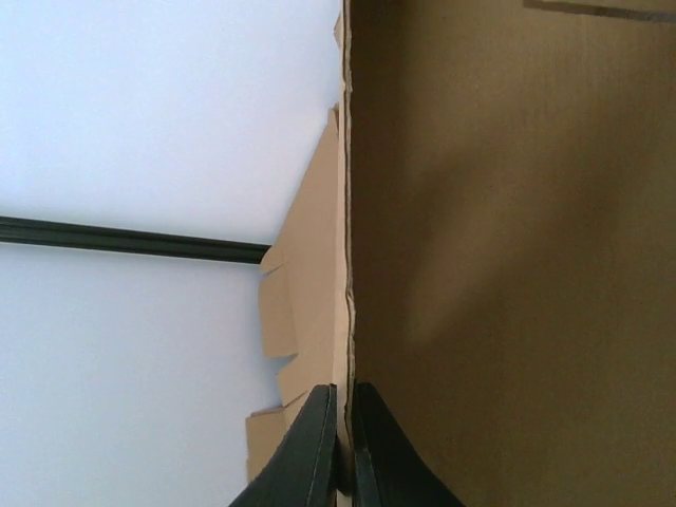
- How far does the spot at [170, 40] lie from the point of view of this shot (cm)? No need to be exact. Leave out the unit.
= 49
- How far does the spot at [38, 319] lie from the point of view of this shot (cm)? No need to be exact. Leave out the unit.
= 59
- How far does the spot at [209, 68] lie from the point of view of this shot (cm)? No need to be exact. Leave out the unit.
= 52
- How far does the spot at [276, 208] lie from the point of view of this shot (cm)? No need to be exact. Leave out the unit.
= 75
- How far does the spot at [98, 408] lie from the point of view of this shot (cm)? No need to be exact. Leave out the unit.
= 55
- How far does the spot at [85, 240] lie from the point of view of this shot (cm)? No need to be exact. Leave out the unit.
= 67
